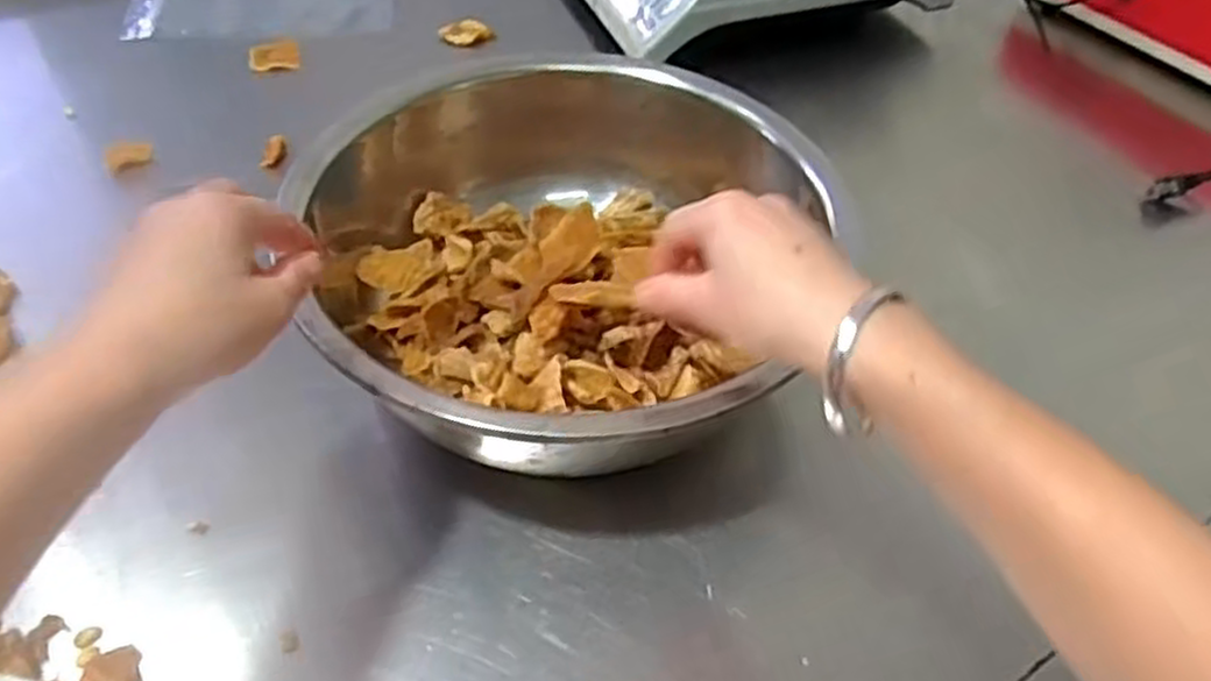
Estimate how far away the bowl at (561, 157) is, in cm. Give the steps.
Edges: (278, 201), (843, 204)
Real span ≈ 36.6 cm
Span in pixels = √((843 − 278)² + (204 − 201)²) = 565 px
Focal length ≈ 890 px
Distance from the camera = focal length × real span / span in pixels = 890 × 36.6 / 565 = 57.7 cm
